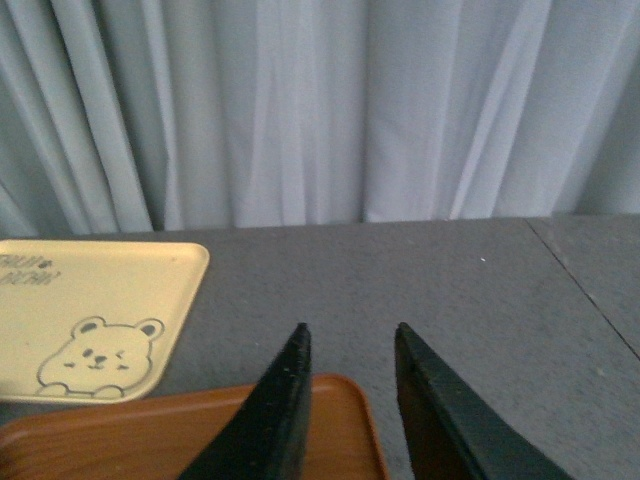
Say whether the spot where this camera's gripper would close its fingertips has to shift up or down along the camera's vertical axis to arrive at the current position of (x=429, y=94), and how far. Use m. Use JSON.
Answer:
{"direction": "up", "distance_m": 0.188}

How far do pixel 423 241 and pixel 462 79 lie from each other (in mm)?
205

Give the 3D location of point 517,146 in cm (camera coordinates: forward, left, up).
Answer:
(50.3, -25.0, 12.5)

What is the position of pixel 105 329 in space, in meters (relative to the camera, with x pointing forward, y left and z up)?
(0.412, 0.224, -0.089)

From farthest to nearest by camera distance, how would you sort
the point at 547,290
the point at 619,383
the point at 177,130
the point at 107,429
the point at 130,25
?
the point at 177,130 > the point at 547,290 > the point at 130,25 > the point at 619,383 > the point at 107,429

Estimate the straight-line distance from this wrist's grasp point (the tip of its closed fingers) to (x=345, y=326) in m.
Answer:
0.32

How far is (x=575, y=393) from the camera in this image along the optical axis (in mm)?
346

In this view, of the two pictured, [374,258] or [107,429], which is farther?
[374,258]

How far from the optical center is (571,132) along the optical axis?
48.3cm

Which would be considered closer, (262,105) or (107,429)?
(107,429)

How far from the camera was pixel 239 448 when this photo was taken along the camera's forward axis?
6.1 cm

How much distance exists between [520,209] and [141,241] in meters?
0.53

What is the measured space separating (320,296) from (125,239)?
0.29 meters

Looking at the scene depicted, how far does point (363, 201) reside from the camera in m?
0.57

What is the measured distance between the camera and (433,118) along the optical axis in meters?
0.45

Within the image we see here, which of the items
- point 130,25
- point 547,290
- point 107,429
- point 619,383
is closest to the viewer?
point 107,429

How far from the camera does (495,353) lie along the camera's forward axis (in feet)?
1.26

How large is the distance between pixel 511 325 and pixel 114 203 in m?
0.51

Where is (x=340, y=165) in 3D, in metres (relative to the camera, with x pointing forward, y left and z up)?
(0.538, -0.027, 0.107)

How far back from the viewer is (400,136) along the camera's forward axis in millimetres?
475

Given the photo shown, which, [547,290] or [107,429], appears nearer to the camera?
[107,429]

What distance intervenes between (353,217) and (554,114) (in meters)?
0.28

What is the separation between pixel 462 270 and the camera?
0.49 metres

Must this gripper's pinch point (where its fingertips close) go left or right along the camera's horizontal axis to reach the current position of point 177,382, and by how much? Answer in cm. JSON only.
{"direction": "left", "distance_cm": 13.8}

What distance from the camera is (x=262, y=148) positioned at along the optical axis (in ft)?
1.59

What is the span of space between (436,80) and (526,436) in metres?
0.35

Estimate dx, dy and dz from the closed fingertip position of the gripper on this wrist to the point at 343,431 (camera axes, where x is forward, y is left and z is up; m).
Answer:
(0.218, -0.011, -0.128)
